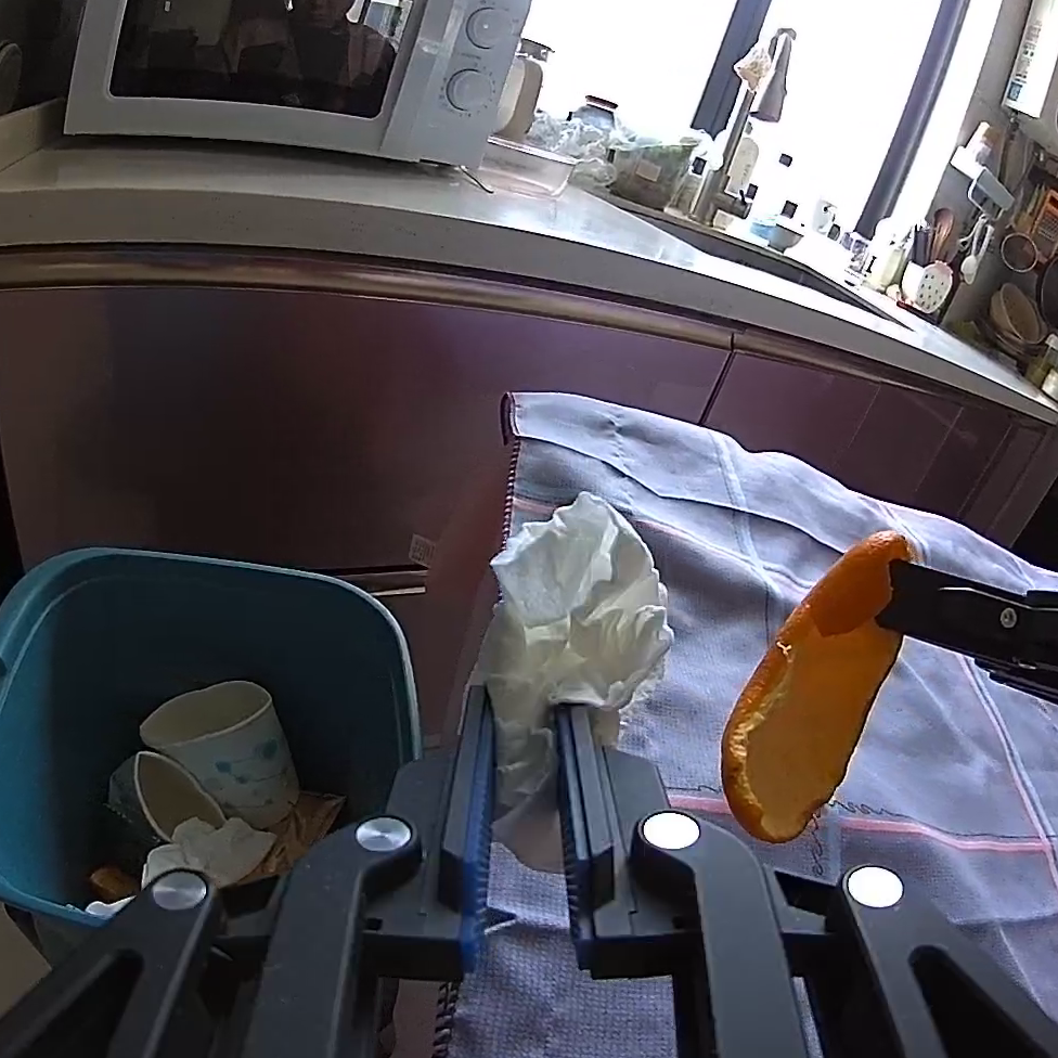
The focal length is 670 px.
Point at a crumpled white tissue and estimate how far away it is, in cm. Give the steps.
Pixel: (578, 617)
Edges: (479, 661), (672, 634)
Size in the image = sqrt((672 - 479)^2 + (661 - 634)^2) = 195 px
Real size: about 3.8 cm
Depth = focal length * real size / size in the image = 670 * 3.8 / 195 = 13.1 cm
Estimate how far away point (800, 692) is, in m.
0.16
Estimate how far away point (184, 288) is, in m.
0.42
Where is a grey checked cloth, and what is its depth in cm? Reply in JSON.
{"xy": [928, 756], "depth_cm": 27.0}
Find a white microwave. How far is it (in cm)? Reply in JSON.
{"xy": [299, 51], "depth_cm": 48.9}
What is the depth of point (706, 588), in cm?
31.0
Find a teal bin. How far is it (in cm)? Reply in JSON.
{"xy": [17, 734], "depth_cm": 22.7}
